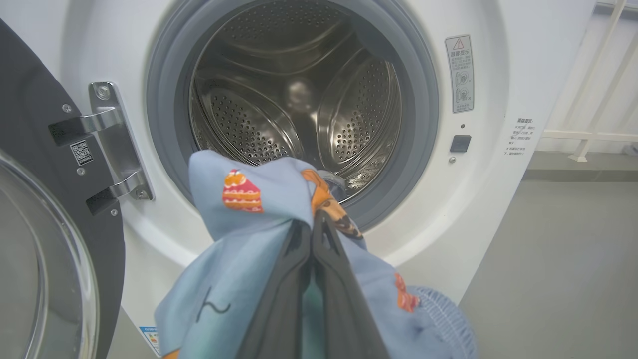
**Can you tell if the spot at pixel (86, 336) is more than 80 mm away from the camera?
a) No
b) Yes**
b)

**Can you tell if the spot at pixel (337, 102) is more than 1400 mm away from the camera?
a) Yes
b) No**
b)

**Can you tell if the spot at pixel (507, 297) is more than 1000 mm away from the camera?
a) Yes
b) No**
b)

**Can you tell if the drum at (299, 100) is more than 800 mm away from the camera?
a) No
b) Yes**
a)

**Can you tell if the spot at pixel (334, 85) is more than 750 mm away from the camera?
a) No
b) Yes**
a)

**Can you tell if the spot at pixel (303, 235) is more than 200 mm away from the camera?
a) No
b) Yes**
a)

